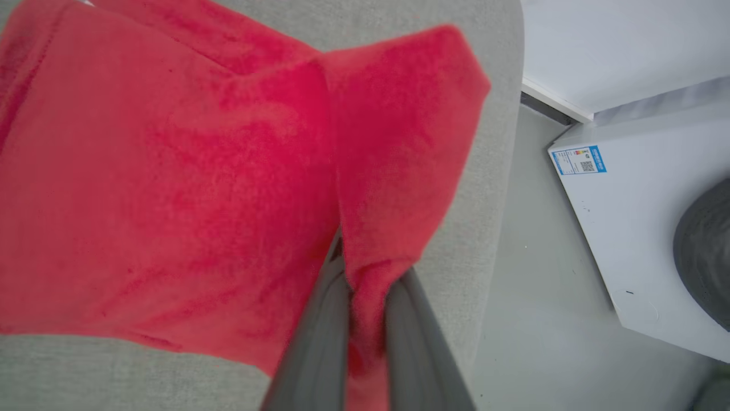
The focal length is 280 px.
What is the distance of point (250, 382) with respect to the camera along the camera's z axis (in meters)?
0.160

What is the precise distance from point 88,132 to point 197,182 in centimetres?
5.0

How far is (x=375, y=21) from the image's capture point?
0.188m

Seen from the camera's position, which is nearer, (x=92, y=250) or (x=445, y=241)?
(x=92, y=250)

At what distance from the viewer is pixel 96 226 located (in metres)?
0.119

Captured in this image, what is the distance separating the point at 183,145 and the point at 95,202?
45 millimetres

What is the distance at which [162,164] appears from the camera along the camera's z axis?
12.6 cm

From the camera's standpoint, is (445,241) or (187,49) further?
(445,241)

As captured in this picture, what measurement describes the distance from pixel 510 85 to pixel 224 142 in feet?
0.750

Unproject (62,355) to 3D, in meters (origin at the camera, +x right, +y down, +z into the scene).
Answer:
(-0.149, 0.077, 0.128)

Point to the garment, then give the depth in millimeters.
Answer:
(171, 172), 127 millimeters

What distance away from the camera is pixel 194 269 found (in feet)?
0.427

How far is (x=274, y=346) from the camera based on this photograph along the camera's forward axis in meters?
0.141

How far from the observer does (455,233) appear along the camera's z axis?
213mm

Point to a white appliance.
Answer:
[627, 228]

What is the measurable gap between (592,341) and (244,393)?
3.368ft

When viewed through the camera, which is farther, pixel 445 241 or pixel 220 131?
pixel 445 241

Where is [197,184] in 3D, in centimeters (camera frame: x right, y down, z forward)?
(-7.7, -0.8, 13.0)

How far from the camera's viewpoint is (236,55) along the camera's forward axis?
13.8 centimetres
